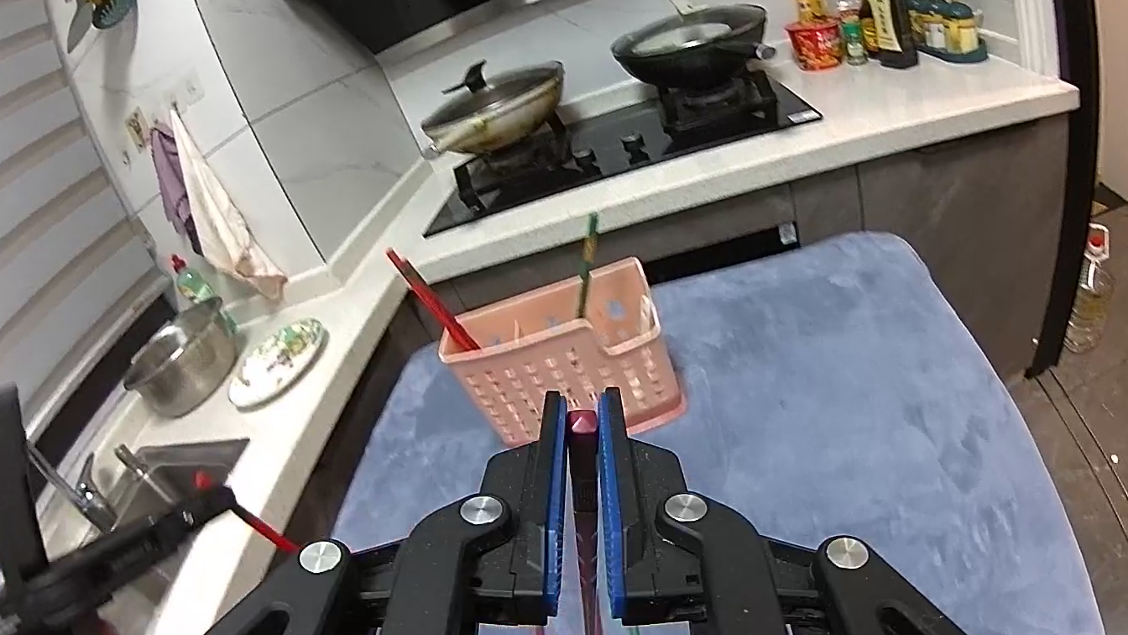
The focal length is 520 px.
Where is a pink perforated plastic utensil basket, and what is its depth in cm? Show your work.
Pixel: (571, 365)
Edges: (472, 400), (663, 335)
Size in pixels = sqrt((663 - 472)^2 + (400 - 335)^2) = 202 px
Real size: about 18.2 cm
Distance = focal length * real size / size in pixels = 520 * 18.2 / 202 = 46.9 cm
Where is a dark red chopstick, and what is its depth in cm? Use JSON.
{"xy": [582, 426], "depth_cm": 11.7}
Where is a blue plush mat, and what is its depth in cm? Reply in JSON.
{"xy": [832, 387], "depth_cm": 43.3}
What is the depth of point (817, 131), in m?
0.757
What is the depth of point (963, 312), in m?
0.870
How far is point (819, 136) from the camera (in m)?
0.739
